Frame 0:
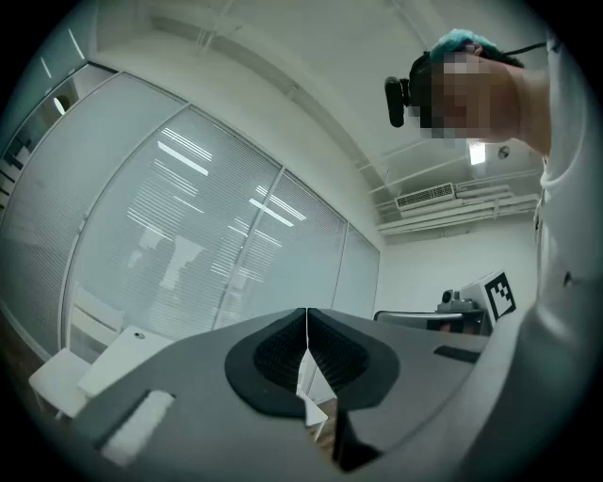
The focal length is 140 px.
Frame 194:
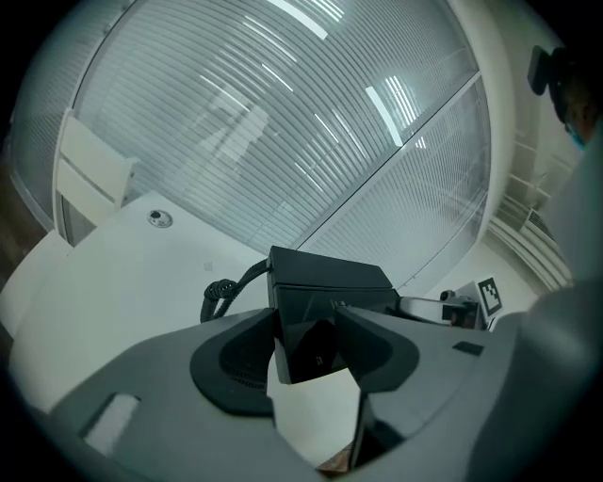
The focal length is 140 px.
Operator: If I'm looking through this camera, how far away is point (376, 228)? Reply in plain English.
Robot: Depth: 62 cm.
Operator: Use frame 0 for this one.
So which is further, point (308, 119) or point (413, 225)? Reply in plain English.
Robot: Farther: point (413, 225)
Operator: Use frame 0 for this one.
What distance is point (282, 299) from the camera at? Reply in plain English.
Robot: That's 112 cm.
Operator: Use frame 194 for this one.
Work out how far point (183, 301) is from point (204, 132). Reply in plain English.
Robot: ~40 cm
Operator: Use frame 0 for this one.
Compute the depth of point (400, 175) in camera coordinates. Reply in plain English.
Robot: It's roughly 190 cm from the lens.
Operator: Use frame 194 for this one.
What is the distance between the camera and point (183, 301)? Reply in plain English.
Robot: About 20 cm from the camera.
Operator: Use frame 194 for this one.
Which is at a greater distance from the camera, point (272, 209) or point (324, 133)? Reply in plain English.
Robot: Point (272, 209) is the farther one.
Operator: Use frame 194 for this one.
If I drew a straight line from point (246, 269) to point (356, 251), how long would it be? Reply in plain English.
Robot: It comes to 52 cm.
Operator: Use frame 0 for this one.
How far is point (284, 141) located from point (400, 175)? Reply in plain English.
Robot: Roughly 186 cm.
